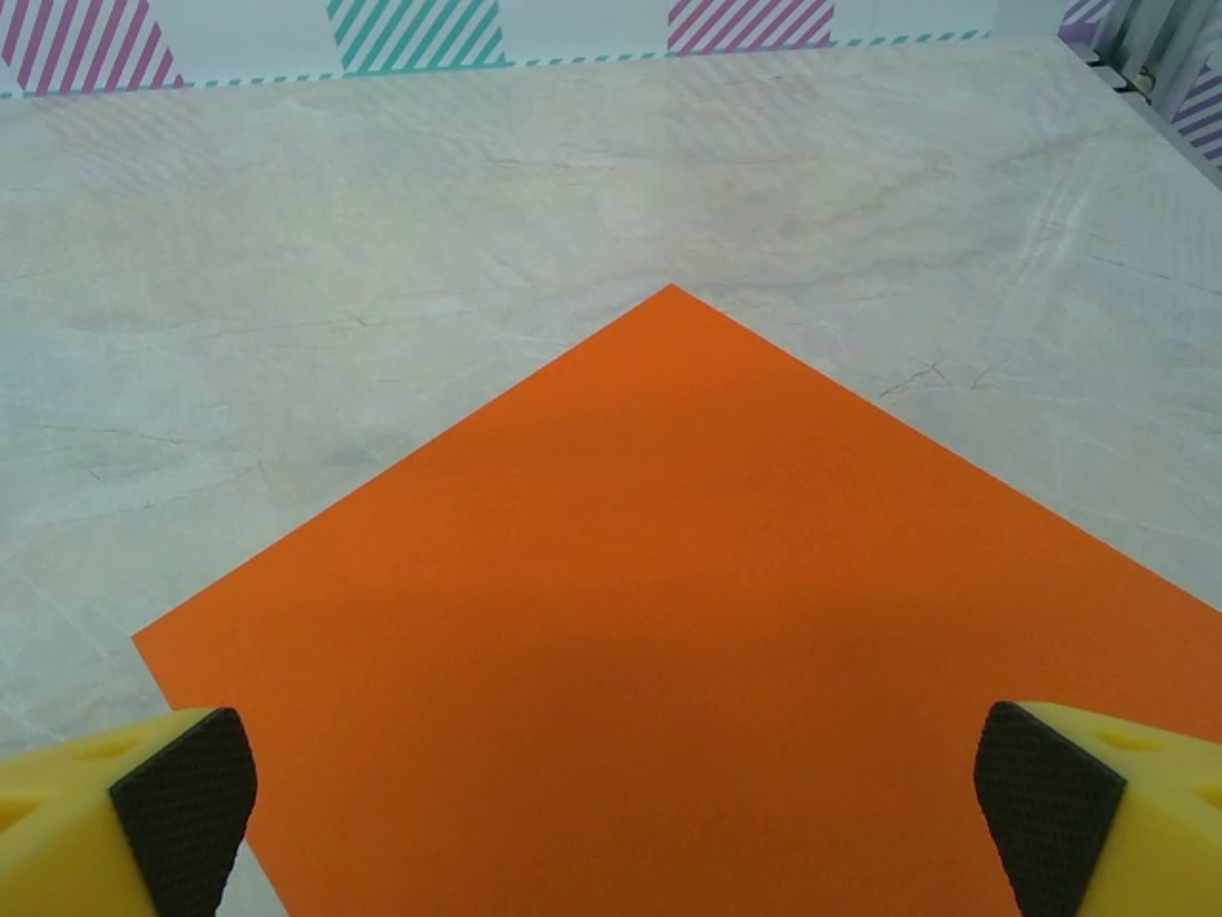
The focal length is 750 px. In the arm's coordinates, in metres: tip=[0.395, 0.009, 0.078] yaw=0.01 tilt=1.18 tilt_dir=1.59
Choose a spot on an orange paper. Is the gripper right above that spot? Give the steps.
Orange paper: at (659, 644)
Where the gripper would land: (625, 877)
Gap right in the picture ≈ 0.008 m
Gap up in the picture ≈ 0.048 m
Picture right, in the arm's axes = (cos(yaw), sin(yaw)) = (cos(0.01), sin(0.01)) = (1.000, 0.010)
Picture up, in the arm's axes = (-sin(yaw), cos(yaw)) = (-0.010, 1.000)
Move = gap right · picture right + gap up · picture up = 0.008 · (1.000, 0.010) + 0.048 · (-0.010, 1.000) = (0.008, 0.048) m
New position = tip + move = (0.395, 0.009) + (0.008, 0.048) = (0.403, 0.057) m
Length of the move = √(0.008² + 0.048²) = 0.049 m
Lined up (within 0.02 m)? 0.049 ≥ 0.02, so no
